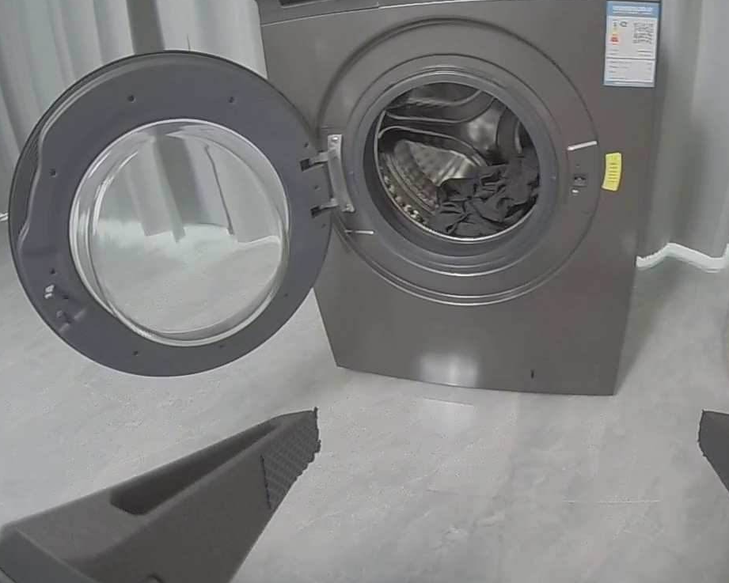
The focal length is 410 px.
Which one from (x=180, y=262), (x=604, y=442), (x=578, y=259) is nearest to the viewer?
(x=578, y=259)

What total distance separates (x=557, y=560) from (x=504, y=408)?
31.3cm

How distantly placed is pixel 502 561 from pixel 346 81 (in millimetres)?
750

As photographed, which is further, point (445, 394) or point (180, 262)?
point (180, 262)

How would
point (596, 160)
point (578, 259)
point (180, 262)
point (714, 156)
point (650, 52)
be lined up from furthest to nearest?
point (180, 262), point (714, 156), point (578, 259), point (596, 160), point (650, 52)

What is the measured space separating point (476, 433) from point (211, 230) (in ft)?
4.814

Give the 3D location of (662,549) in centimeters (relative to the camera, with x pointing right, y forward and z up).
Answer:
(39.9, 46.8, -41.6)

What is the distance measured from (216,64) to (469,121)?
512mm

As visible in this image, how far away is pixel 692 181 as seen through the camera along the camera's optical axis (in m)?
0.897

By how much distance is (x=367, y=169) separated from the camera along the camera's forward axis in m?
0.656

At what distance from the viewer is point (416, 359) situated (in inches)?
32.91

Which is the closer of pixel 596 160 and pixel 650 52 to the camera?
pixel 650 52

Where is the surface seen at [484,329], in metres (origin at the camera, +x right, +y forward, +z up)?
(0.208, 0.721, -0.071)

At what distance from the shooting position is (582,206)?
521 millimetres

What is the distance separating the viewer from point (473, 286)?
680 mm

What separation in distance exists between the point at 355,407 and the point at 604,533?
52.0cm

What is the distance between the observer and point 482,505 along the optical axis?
63.4 cm

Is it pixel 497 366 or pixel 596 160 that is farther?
pixel 497 366

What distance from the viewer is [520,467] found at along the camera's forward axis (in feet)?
2.193

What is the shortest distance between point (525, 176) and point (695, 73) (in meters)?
0.692

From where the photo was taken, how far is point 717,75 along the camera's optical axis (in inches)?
27.59

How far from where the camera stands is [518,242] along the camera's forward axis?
60.4 centimetres

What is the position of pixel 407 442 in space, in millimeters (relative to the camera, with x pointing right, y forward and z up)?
(69, 776, -285)
